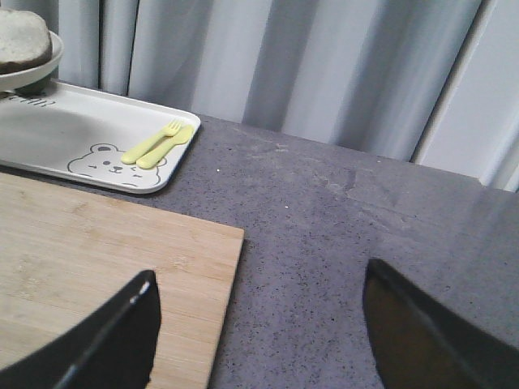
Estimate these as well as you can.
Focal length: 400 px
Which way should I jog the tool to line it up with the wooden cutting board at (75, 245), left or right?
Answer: I'd say left.
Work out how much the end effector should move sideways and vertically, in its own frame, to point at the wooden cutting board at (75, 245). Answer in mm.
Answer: The gripper should go 173 millimetres to the left and 111 millimetres down.
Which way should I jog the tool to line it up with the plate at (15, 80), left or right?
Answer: I'd say left.
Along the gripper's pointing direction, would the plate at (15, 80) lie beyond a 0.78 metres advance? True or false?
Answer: false
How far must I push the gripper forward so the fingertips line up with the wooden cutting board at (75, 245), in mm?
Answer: About 229 millimetres.
